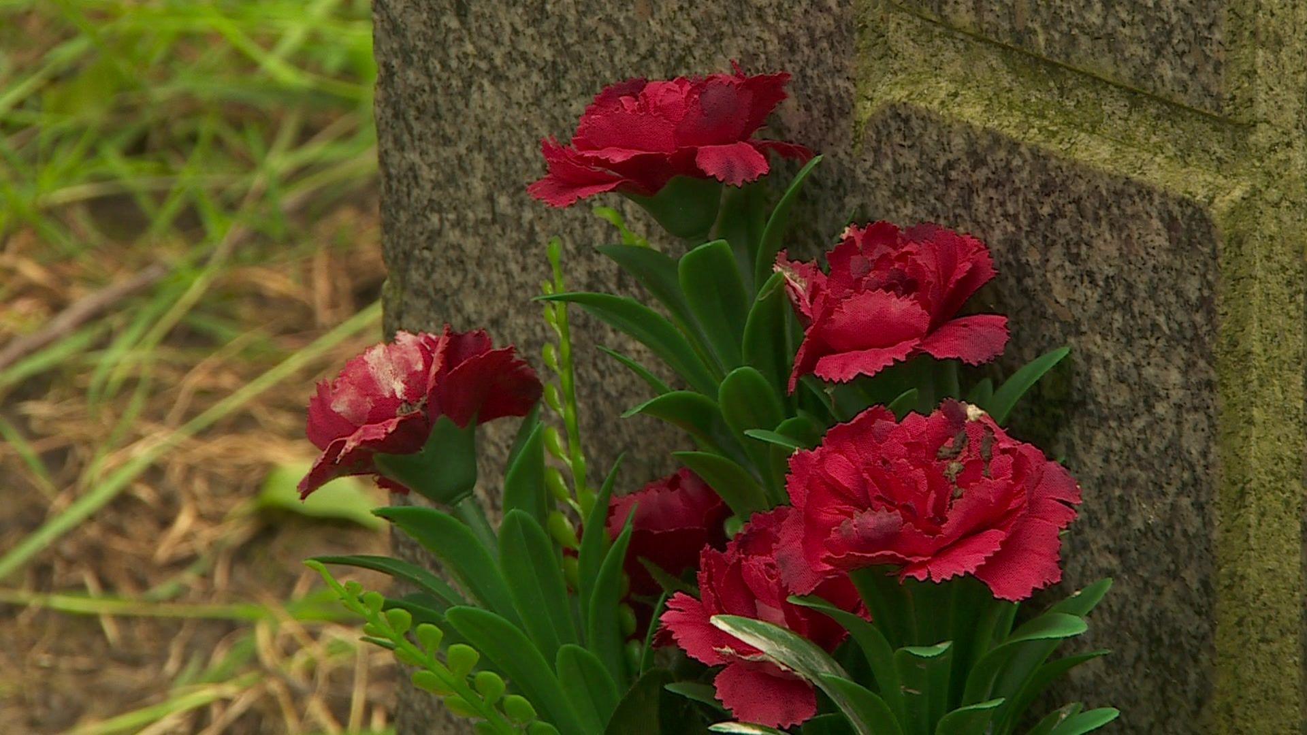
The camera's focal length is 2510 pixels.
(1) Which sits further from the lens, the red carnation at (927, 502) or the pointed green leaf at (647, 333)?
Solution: The pointed green leaf.
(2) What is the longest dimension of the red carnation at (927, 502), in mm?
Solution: 65 mm.
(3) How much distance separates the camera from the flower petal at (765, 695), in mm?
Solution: 606 mm.
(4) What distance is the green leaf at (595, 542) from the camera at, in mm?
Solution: 678 mm.
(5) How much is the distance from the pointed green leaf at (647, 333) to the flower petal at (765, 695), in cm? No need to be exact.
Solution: 12 cm.
